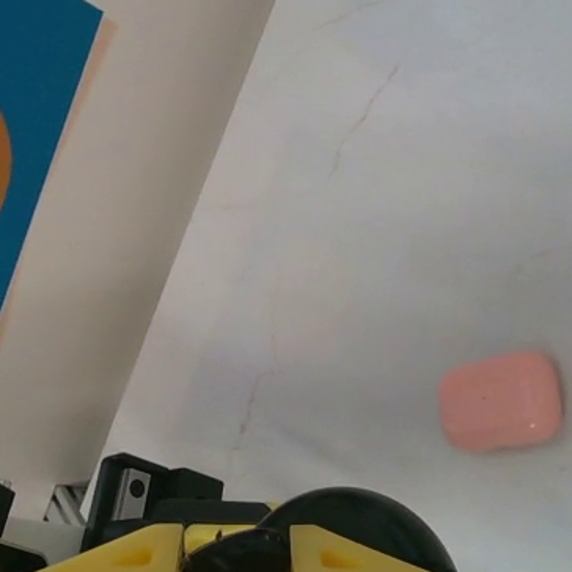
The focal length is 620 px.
Prompt: Set the gripper width for the pale pink rounded case: how wide is it? Measure in centimetres. Roughly is fine. Don't use digits.
Response: six centimetres

Prompt: If you measured from the camera, would the case lid or the white table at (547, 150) be closer?
Response: the case lid

Prompt: Distance from the pale pink rounded case at (502, 401) to the case lid at (374, 525)? Measure in centimetres. Roughly is fine. Don't use digits.
Response: twenty centimetres

